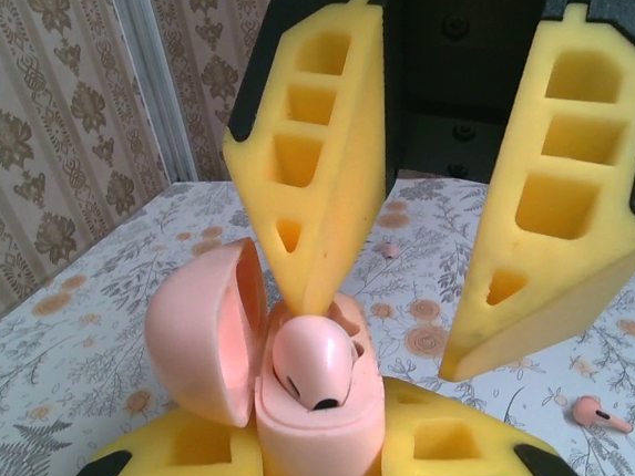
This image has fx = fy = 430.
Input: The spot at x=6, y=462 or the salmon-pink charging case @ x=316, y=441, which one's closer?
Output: salmon-pink charging case @ x=316, y=441
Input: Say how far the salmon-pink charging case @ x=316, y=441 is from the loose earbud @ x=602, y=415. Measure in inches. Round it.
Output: 11
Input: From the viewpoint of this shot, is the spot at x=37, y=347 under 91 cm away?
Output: yes
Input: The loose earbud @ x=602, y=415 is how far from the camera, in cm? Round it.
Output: 27
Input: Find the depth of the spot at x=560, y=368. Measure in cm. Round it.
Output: 32
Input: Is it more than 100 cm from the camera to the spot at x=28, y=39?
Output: no
